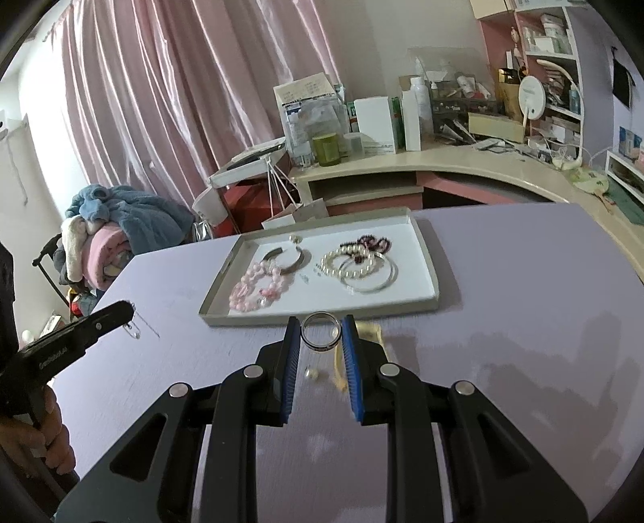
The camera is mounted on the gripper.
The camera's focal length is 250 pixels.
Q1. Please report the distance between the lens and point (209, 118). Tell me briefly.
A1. Looking through the camera, point (209, 118) is about 0.878 metres away.

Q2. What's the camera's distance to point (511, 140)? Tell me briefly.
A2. Point (511, 140) has a depth from the camera of 0.603 metres.

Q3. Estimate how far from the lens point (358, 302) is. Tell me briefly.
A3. Point (358, 302) appears at a camera distance of 0.287 metres.

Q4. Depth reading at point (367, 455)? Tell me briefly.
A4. In this image, the depth of point (367, 455) is roughly 0.156 metres.

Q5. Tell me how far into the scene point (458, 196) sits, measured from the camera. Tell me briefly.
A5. Relative to the camera, point (458, 196) sits at a depth of 0.650 metres.

